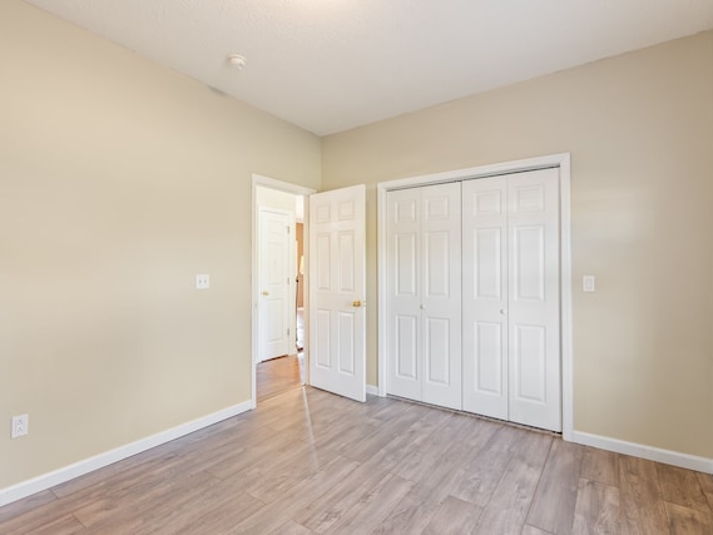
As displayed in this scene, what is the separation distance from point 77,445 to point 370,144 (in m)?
3.40

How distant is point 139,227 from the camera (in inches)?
98.1

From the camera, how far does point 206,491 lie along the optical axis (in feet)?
6.77

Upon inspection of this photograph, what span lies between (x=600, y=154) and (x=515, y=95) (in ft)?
2.65

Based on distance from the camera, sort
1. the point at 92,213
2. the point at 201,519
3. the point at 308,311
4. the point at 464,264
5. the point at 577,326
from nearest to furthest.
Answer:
the point at 201,519
the point at 92,213
the point at 577,326
the point at 464,264
the point at 308,311

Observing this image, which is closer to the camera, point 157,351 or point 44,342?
point 44,342

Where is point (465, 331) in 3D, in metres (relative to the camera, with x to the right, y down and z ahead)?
(0.96, 0.56, 3.18)

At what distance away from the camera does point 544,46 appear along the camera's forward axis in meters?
2.43

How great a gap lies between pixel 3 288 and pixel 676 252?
402 centimetres

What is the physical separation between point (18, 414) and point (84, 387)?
32 cm

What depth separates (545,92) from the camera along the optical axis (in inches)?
110

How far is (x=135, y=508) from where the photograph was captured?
191 cm

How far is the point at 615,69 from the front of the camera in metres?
2.54

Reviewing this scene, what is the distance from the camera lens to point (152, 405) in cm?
255

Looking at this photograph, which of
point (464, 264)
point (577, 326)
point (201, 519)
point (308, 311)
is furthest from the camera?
point (308, 311)

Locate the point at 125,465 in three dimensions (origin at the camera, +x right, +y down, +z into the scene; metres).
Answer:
(-1.52, 1.30, 2.32)

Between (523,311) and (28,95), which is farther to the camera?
(523,311)

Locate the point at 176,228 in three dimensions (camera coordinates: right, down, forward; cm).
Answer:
(-138, -30, 270)

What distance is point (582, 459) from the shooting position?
2.45 metres

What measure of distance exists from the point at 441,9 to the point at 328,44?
2.43ft

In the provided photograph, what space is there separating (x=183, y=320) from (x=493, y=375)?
2572 millimetres

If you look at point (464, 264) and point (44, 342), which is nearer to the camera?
point (44, 342)

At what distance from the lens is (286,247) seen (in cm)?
526
